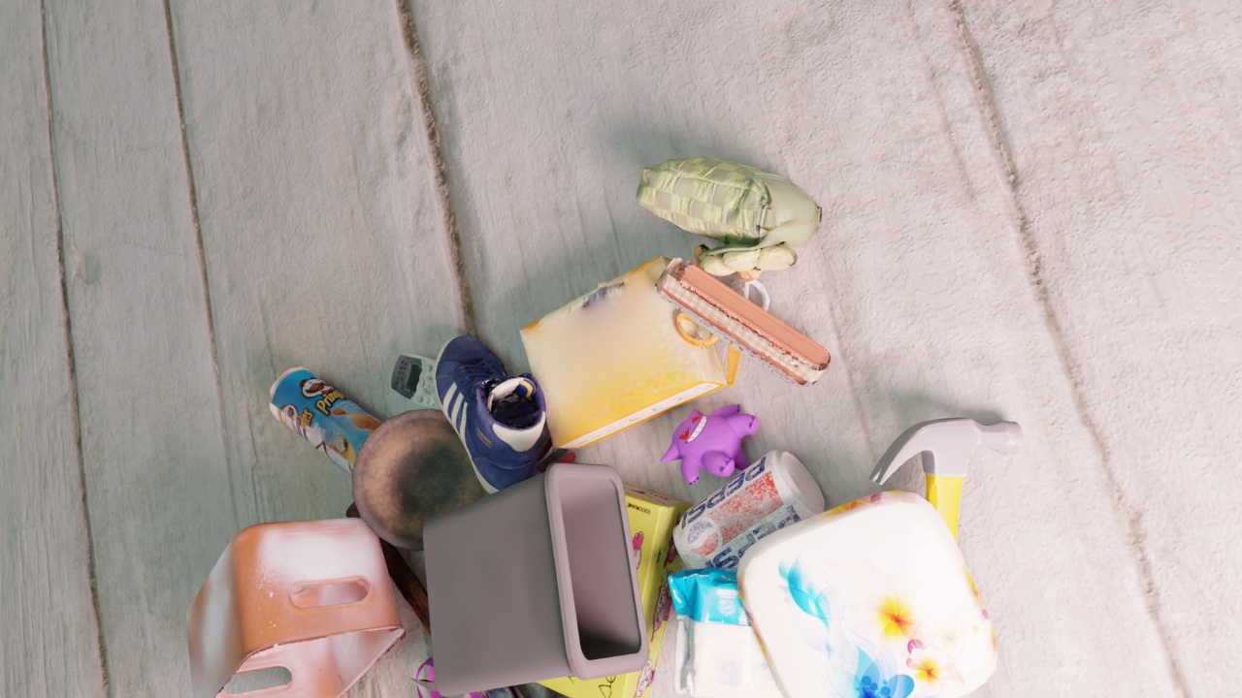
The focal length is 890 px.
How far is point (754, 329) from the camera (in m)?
0.836
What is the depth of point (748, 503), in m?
0.825
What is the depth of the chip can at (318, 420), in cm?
116.0
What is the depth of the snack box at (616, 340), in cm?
95.5
